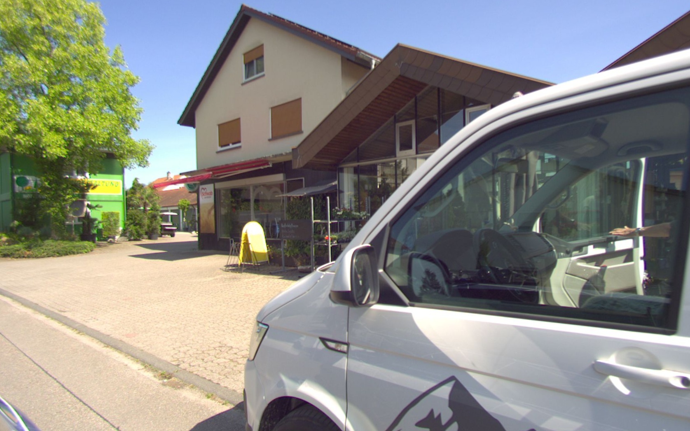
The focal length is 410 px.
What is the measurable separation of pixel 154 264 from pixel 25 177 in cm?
1439

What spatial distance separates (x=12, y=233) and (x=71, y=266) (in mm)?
8941

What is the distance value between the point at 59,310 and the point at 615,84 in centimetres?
942

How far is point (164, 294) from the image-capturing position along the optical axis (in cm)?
923

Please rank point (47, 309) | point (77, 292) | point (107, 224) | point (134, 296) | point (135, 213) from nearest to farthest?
point (47, 309)
point (134, 296)
point (77, 292)
point (107, 224)
point (135, 213)

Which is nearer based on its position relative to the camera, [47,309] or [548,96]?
[548,96]

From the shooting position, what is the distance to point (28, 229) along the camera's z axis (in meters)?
23.4

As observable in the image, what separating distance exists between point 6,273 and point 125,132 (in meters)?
8.08

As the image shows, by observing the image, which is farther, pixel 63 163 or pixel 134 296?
pixel 63 163

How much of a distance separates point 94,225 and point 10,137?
364 inches

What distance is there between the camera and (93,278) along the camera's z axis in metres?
12.9

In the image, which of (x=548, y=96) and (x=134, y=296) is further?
(x=134, y=296)

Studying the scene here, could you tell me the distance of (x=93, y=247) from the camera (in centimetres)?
2520

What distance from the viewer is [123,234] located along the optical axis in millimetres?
27941

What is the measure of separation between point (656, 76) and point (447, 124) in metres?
0.52

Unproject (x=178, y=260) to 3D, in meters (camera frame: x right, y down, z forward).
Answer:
(-6.99, 1.85, 17.36)

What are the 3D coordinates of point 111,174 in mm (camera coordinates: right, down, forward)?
(-15527, -2621, 27535)

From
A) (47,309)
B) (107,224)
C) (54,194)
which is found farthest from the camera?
(107,224)

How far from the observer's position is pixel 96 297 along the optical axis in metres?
9.10

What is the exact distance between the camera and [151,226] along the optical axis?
93.5ft

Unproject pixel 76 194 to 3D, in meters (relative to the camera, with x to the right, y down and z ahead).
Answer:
(-16.12, -1.21, 24.93)

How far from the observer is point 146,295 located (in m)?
9.24

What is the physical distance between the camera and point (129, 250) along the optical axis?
23.8 metres
